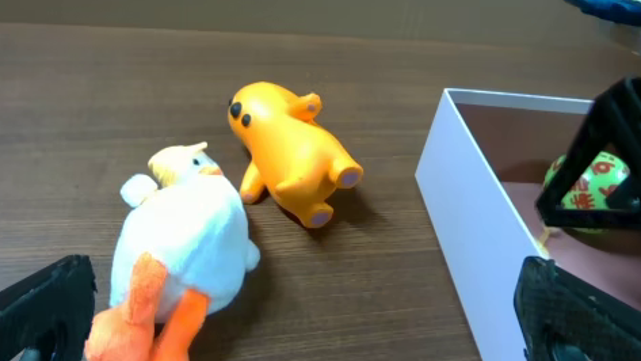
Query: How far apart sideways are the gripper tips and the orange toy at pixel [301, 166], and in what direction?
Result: 0.4 cm left
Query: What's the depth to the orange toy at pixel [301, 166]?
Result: 30.6 cm
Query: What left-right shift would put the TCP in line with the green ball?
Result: 22.2 cm right
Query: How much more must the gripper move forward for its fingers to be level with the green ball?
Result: 20.3 cm
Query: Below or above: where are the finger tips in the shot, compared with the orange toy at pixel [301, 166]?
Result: below
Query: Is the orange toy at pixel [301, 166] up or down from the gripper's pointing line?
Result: down
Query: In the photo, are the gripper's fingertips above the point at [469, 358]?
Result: yes
